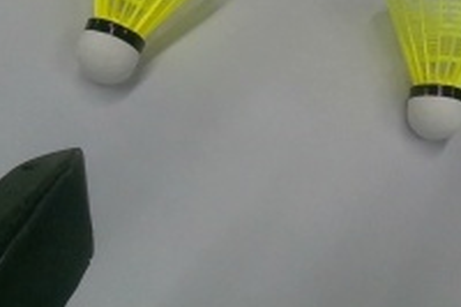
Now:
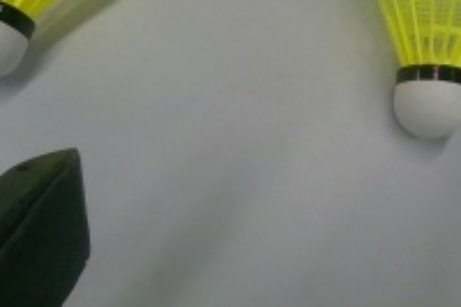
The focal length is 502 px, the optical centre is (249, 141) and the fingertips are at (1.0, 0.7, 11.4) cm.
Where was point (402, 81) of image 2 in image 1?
[414, 96]
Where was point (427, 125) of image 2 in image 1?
[432, 130]
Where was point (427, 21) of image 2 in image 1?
[434, 52]
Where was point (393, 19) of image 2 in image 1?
[408, 49]
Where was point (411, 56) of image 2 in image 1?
[421, 77]
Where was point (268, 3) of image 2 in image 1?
[311, 32]
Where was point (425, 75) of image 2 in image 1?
[431, 91]
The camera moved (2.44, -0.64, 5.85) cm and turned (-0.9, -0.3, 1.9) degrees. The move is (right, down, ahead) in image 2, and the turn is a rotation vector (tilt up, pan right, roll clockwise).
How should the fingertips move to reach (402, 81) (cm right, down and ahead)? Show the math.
Same point in image 1: (414, 96)
Lens distortion: small
Corrected for the turn = (414, 96) rotated by (0.9, 0.3, -1.9) degrees = (415, 82)
Shift in x = 415 - 402 = 13 px
Pixels from centre = 415 - 249 = 166 px
Depth = (focal length * move right - pixels from centre * move ahead) / shift = (502 * 2.44 - 166 * 5.85) / 13 = (1224.88 - 971.1) / 13 = 253.78 / 13 = 19.5 cm
Right of the camera = (x - centre x) * depth / focal length = (402 - 249) * 19.5 / 502 = 5.9 cm
Down from the camera = (y - centre y) * depth / focal length = (81 - 141) * 19.5 / 502 = -2.3 cm
From the fingertips = (right, down, depth) - fingertips = (5.9, -2.3, 19.5) - (1.0, 0.7, 11.4) = (4.9, -3.0, 8.1) cm
Between the fingers? no
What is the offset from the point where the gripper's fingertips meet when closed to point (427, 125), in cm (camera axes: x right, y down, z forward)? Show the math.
Same point in image 1: (432, 130)
Lens distortion: small
Corrected for the turn = (432, 130) rotated by (0.9, 0.3, -1.9) degrees = (434, 116)
Shift in y = 116 - 125 = -9 px, too small to triangulate
Depth by eye ≈ 18.2 cm
Right of the camera = (x - centre x) * depth / focal length = (427 - 249) * 18.2 / 502 = 6.5 cm
Down from the camera = (y - centre y) * depth / focal length = (125 - 141) * 18.2 / 502 = -0.6 cm
From the fingertips = (right, down, depth) - fingertips = (6.5, -0.6, 18.2) - (1.0, 0.7, 11.4) = (5.5, -1.3, 6.8) cm
Between the fingers? no
